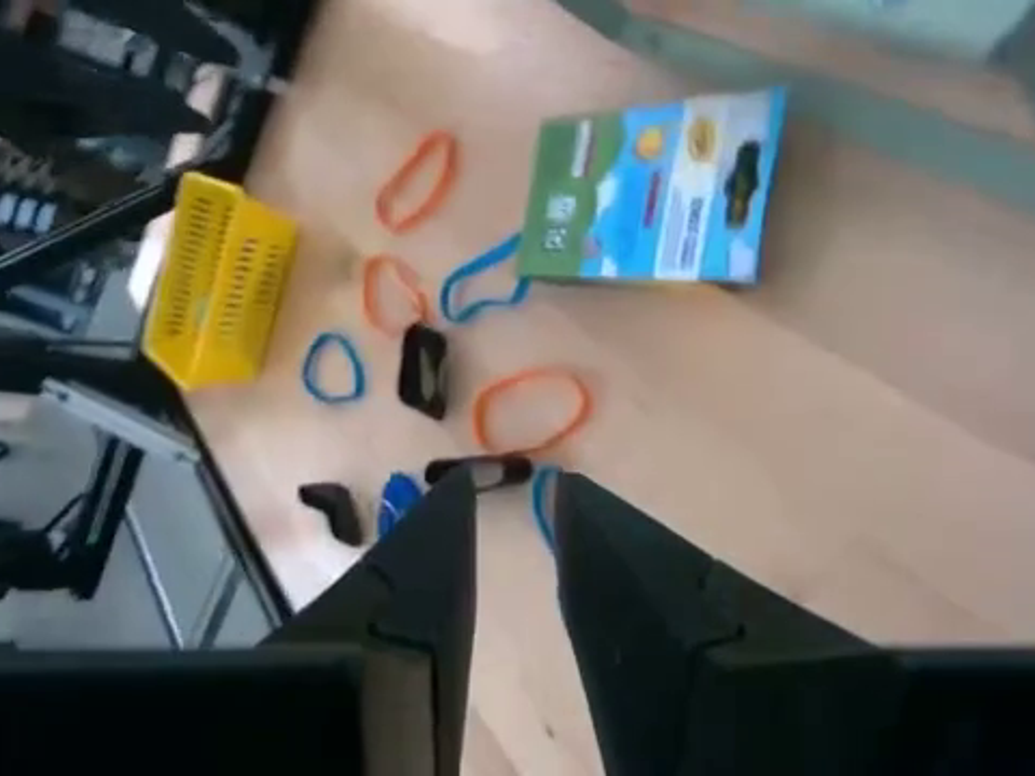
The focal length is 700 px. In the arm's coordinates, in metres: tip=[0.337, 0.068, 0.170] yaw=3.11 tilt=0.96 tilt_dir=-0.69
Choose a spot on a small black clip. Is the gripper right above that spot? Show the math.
Small black clip: at (423, 378)
Spot straight below the gripper: (901, 501)
Gap right in the image ≈ -0.223 m
Gap up in the image ≈ 0.067 m
Image right, in the arm's axes = (cos(yaw), sin(yaw)) = (cos(3.11), sin(3.11)) = (-1.000, 0.032)
Image up, in the arm's axes = (-sin(yaw), cos(yaw)) = (-0.032, -1.000)
Move = gap right × image right + gap up × image up = -0.223 × (-1.000, 0.032) + 0.067 × (-0.032, -1.000) = (0.221, -0.074) m
Goal = tip + move = (0.337, 0.068) + (0.221, -0.074) = (0.558, -0.006) m
Length of the move = √(0.221² + (-0.074)²) = 0.233 m
Lined up (within 0.02 m)? 0.233 ≥ 0.02, so no
